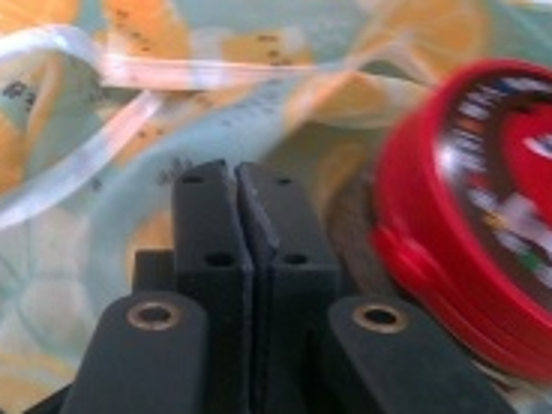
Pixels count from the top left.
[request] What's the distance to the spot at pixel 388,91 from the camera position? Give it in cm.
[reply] 17.0 centimeters
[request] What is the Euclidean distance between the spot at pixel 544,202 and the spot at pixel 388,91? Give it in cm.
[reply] 6.1 centimeters
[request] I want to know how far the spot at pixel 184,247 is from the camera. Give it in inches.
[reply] 3.5 inches
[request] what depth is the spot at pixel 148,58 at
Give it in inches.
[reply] 6.2 inches
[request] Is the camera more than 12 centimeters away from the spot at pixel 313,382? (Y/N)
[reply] N
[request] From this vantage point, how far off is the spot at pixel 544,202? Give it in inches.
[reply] 4.7 inches
